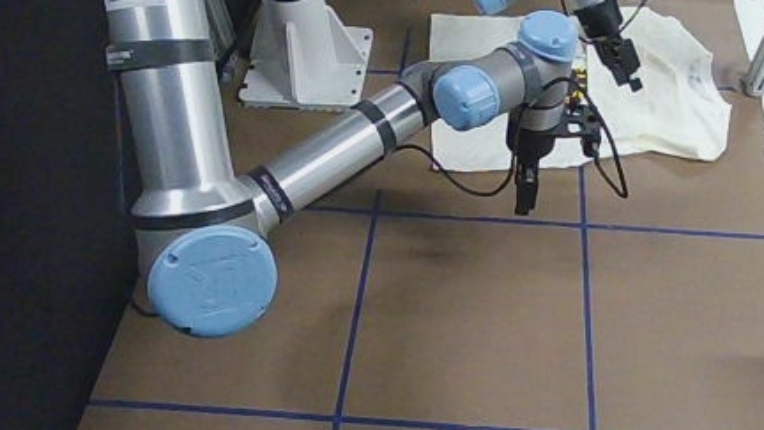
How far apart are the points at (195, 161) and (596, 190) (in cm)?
84.7
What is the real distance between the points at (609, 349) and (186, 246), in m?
0.722
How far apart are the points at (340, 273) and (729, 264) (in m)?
0.706
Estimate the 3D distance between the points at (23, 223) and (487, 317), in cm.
71.0
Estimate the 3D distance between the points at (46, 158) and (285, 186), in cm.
42.9
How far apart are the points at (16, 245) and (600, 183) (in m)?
0.979
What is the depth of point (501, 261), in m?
1.189
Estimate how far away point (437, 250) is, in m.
1.202
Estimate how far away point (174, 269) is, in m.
0.597
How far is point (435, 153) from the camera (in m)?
1.334
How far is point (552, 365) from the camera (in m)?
1.074
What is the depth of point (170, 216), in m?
0.604
